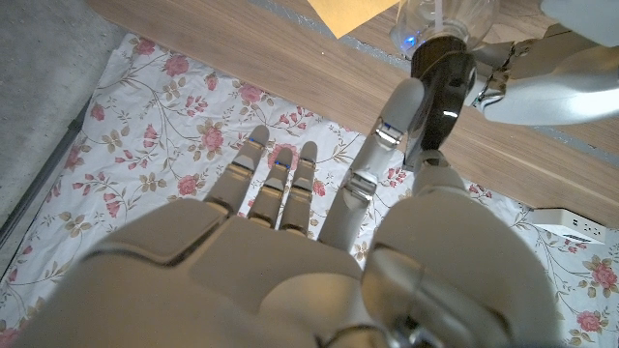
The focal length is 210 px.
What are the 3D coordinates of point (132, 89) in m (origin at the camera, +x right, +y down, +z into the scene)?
(-0.468, -0.222, 0.557)

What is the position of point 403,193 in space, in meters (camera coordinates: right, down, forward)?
(0.259, 0.032, 0.616)

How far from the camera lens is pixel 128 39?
57.5cm

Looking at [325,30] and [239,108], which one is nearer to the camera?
[325,30]

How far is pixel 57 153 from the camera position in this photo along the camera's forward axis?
1.736 feet

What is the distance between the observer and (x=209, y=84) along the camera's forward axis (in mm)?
587

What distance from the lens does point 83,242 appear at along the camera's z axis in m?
0.510

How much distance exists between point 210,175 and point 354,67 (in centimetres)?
42.3

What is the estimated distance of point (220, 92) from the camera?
589mm

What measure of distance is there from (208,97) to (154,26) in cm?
17.1

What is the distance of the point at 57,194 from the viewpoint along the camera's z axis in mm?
509

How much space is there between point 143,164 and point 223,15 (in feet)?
1.279

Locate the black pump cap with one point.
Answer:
[442,86]

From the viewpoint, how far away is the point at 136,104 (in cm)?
55.5

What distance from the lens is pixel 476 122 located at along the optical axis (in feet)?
1.338

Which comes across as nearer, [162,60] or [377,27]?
[377,27]

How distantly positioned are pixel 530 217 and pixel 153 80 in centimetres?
113.4

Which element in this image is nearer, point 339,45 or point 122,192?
point 339,45
